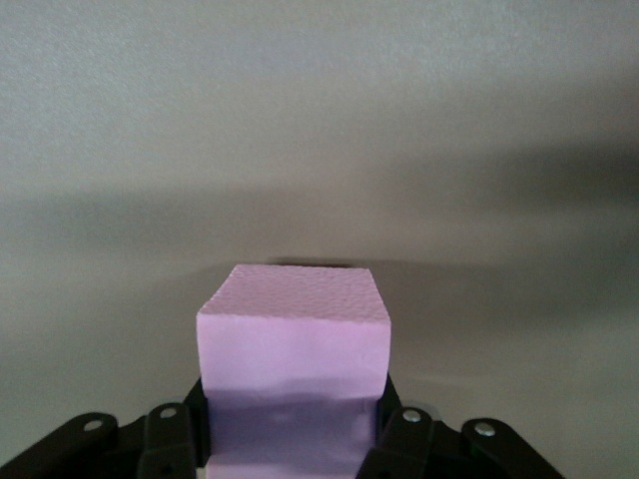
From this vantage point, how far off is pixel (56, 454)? 9.3 centimetres
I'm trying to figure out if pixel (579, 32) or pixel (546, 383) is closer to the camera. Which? Pixel (579, 32)
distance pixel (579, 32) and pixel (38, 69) 22.7 centimetres
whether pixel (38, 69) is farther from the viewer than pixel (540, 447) No
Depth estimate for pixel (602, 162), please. 17.2 centimetres
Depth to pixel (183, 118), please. 16.9 centimetres
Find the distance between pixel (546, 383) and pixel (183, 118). 22.7 centimetres
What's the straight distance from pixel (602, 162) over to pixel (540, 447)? 16.0 centimetres
